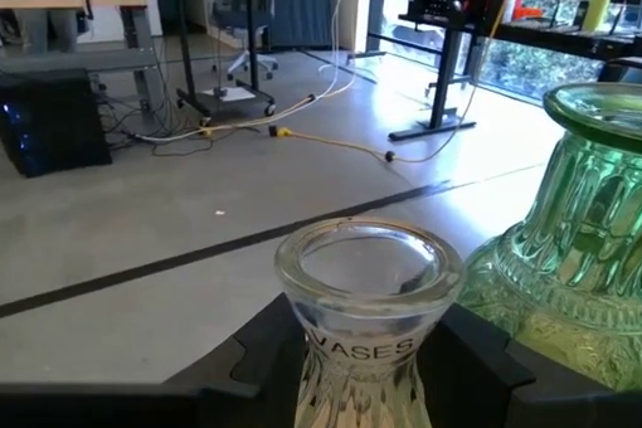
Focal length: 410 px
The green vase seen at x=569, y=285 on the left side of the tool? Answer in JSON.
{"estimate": false}
